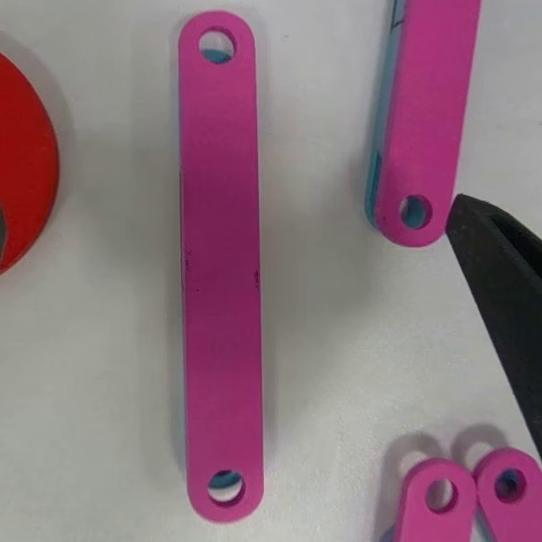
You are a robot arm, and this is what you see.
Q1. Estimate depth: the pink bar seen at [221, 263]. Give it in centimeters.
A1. 14.8

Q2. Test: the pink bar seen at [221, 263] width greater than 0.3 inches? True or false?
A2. true

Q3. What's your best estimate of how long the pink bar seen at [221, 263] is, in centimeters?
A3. 13.0

